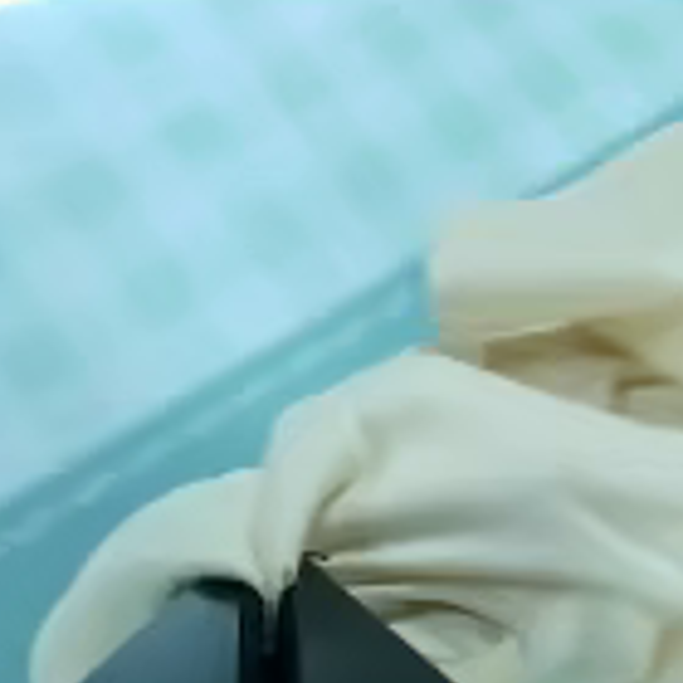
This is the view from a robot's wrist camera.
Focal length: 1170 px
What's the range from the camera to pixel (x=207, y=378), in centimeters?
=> It's roughly 61.3cm from the lens.
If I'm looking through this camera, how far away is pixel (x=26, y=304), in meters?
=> Depth: 0.597m.
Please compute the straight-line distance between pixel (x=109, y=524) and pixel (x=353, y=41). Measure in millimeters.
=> Approximately 336mm.
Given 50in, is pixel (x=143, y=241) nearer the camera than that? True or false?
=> True
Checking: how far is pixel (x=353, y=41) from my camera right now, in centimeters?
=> 72.4cm, roughly.
